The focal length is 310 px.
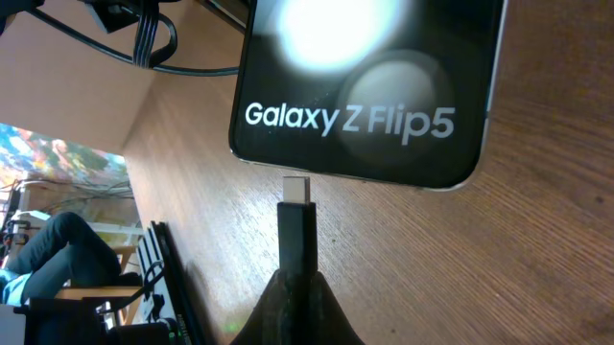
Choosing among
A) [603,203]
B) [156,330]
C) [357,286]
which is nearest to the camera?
[603,203]

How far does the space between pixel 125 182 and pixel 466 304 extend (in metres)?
2.405

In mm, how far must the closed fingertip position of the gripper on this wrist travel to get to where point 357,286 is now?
162

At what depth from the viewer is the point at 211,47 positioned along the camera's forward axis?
1.743ft

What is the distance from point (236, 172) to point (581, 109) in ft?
1.067

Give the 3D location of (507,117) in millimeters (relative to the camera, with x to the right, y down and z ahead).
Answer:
(129, -35, 197)

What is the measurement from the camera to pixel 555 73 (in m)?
0.185

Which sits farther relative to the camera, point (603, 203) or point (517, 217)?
point (517, 217)

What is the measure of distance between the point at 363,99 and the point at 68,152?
247.2 cm

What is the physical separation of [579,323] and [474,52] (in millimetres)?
167

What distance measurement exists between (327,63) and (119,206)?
2.457 meters

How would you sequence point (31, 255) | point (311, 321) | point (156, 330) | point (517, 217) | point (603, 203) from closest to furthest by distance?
point (311, 321) < point (603, 203) < point (517, 217) < point (156, 330) < point (31, 255)

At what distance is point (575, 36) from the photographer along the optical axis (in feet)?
0.600

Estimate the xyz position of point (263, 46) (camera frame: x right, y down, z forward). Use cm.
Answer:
(-1.3, -3.9, 9.7)

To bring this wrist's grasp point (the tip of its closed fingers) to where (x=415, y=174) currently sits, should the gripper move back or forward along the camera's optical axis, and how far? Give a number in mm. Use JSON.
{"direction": "back", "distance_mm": 23}

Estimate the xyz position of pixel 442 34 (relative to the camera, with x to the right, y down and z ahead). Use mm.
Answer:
(32, -31, 71)

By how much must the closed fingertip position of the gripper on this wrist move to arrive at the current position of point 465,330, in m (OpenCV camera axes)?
(0.097, 0.060, 0.091)

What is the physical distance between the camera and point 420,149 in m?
0.071

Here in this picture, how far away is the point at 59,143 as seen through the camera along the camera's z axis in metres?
1.971

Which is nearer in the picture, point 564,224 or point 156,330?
point 564,224

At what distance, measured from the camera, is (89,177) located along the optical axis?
208.3cm

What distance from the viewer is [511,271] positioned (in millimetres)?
177

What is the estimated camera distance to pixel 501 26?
0.215ft

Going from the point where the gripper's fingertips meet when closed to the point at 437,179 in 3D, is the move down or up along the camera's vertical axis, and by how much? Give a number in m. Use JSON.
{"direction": "up", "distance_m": 0.033}

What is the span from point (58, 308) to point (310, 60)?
33.4cm

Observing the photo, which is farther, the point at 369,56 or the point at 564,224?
the point at 564,224

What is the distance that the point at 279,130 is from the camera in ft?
0.300
